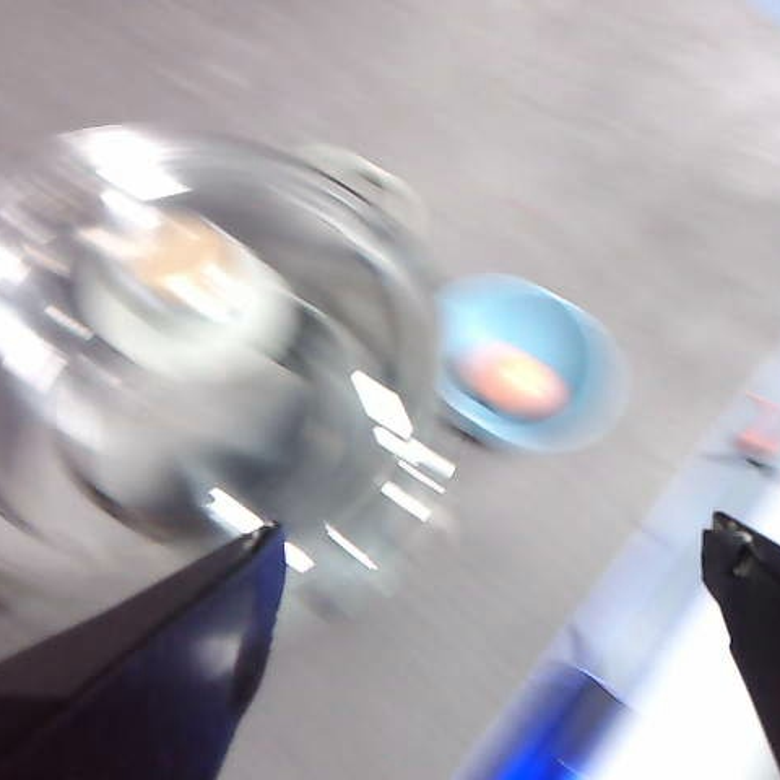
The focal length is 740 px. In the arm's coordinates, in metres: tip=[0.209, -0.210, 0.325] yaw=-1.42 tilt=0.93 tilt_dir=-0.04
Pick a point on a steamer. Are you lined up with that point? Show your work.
Steamer: pixel (212, 342)
Spot straight below the gripper: (357, 743)
Gap right in the image: about -0.084 m
Gap up in the image: about 0.129 m
Image right, in the arm's axes = (cos(yaw), sin(yaw)) = (cos(-1.42), sin(-1.42)) = (0.150, -0.989)
Image up, in the arm's axes = (-sin(yaw), cos(yaw)) = (0.989, 0.150)
Move = gap right * image right + gap up * image up = -0.084 * (0.150, -0.989) + 0.129 * (0.989, 0.150) = (0.115, 0.102) m
New position = tip + move = (0.209, -0.210) + (0.115, 0.102) = (0.324, -0.108) m
Distance to move = sqrt(0.115^2 + 0.102^2) = 0.154 m
Lined up (within 0.02 m)? 0.154 >= 0.02, so no
